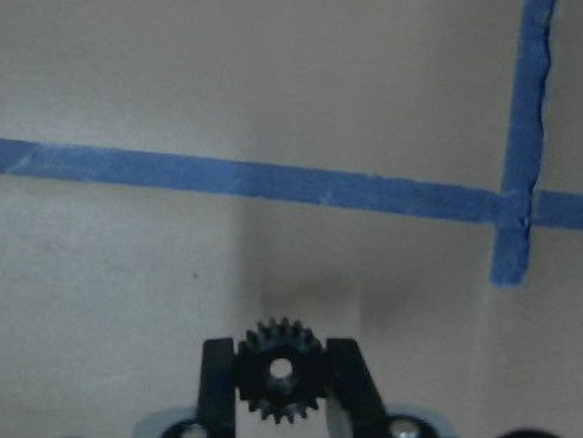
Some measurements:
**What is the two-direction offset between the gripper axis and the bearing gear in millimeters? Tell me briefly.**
Shift 0 mm to the right and 4 mm up.

